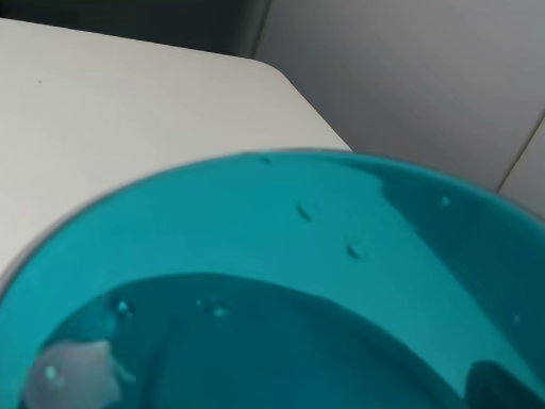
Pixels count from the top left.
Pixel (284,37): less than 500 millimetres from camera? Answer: No.
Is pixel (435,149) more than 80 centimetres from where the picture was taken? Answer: No.
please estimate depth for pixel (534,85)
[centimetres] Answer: 49.7
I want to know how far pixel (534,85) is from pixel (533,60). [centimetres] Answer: 1.9
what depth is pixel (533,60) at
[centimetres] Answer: 49.5
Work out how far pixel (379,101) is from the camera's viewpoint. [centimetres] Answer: 61.6
